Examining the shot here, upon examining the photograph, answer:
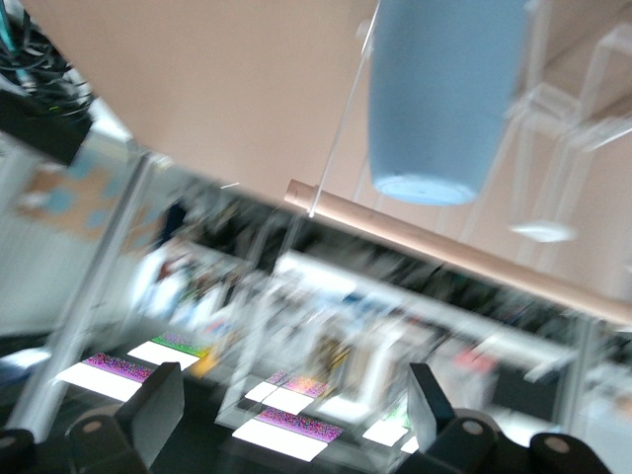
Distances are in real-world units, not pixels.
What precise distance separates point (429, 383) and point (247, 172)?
69.3cm

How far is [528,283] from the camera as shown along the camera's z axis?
23.4 cm

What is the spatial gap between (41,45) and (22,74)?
0.226 ft

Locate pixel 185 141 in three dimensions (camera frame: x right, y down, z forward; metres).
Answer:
(-0.254, -0.189, 0.724)

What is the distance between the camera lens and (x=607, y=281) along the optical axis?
0.688 metres

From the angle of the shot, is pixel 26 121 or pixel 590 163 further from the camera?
pixel 26 121

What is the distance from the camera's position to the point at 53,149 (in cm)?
74.8

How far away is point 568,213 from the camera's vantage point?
19.65 inches

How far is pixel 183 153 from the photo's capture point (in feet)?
2.615

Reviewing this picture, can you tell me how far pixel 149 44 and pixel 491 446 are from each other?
1.692 ft

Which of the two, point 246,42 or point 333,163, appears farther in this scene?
point 333,163

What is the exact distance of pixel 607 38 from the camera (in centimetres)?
25.4

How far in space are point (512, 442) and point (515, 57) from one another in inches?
6.69

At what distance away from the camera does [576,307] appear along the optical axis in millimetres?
240

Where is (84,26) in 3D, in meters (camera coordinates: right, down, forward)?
(-0.283, -0.260, 0.458)

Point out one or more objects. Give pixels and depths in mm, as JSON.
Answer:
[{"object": "cup", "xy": [444, 99], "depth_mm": 167}, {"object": "rod", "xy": [444, 251], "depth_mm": 230}, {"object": "white prongs", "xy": [568, 123], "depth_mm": 342}]

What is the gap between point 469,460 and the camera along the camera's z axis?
0.090m

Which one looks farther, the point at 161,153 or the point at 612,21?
the point at 161,153
